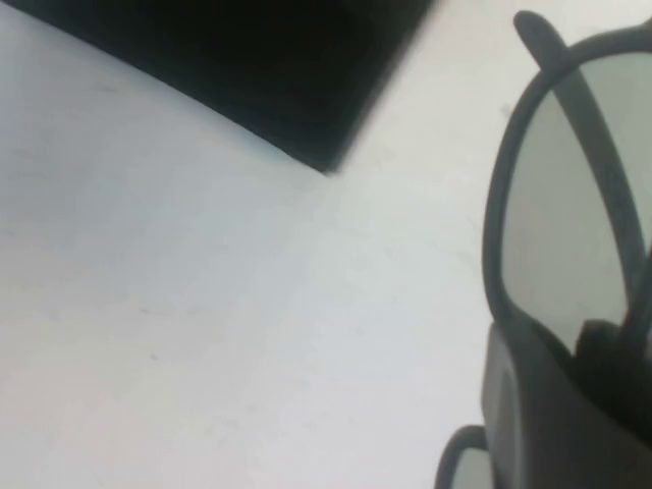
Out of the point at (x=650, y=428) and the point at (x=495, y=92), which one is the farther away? point at (x=495, y=92)
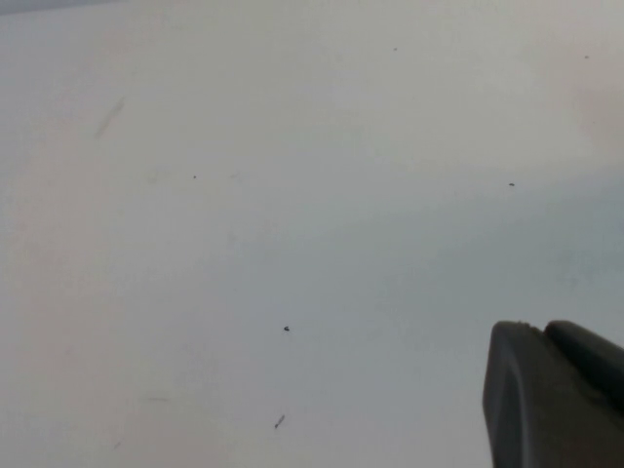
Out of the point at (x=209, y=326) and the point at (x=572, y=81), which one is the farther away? point at (x=572, y=81)
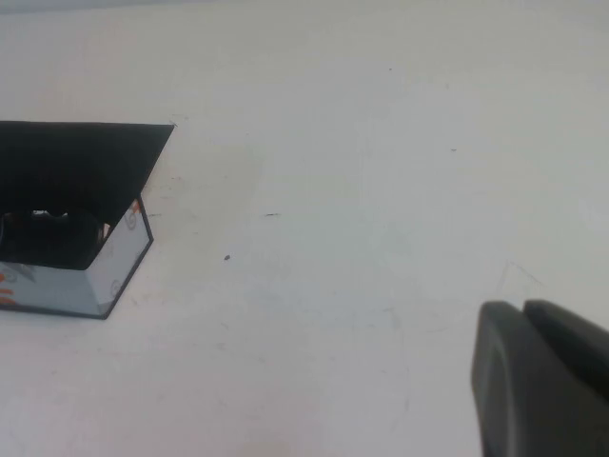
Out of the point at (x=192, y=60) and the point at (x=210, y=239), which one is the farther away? point at (x=192, y=60)
